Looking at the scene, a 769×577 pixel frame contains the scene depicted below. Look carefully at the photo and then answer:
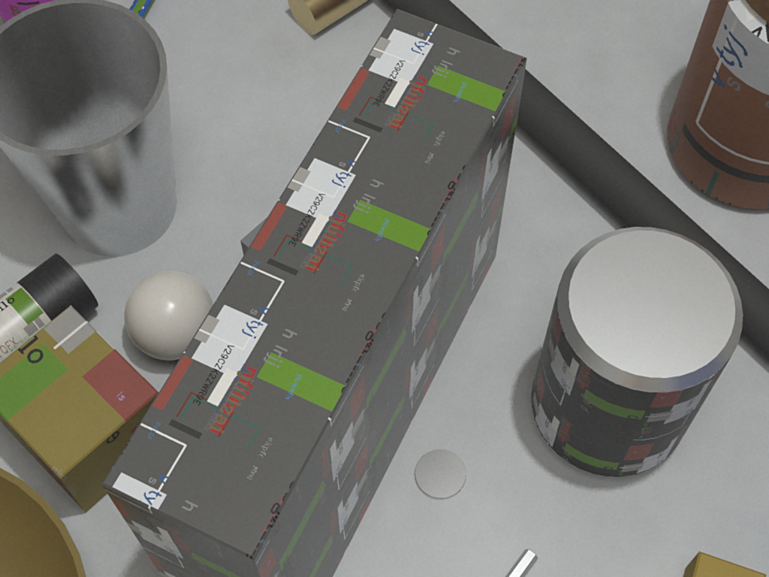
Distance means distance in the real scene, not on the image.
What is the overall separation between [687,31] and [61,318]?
38.1 cm

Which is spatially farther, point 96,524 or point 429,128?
point 96,524

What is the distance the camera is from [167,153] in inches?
22.58

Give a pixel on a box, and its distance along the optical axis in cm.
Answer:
(330, 319), 42.0 cm

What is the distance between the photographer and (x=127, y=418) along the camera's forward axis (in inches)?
20.62

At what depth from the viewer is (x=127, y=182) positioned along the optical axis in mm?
552

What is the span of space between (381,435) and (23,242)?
23.2 centimetres

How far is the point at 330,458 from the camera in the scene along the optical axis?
1.411ft

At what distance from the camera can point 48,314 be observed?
57.2cm

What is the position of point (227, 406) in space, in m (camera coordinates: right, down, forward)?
(-0.053, 0.039, 0.406)

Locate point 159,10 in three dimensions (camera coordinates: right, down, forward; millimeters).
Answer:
(-129, -159, 693)

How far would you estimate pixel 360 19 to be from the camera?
2.260ft

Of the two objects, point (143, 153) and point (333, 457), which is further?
point (143, 153)

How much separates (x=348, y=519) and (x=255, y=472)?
0.131 m

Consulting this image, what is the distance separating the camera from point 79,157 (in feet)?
1.696

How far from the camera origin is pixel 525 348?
59.3cm

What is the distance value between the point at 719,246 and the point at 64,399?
1.043ft

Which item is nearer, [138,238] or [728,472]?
[728,472]
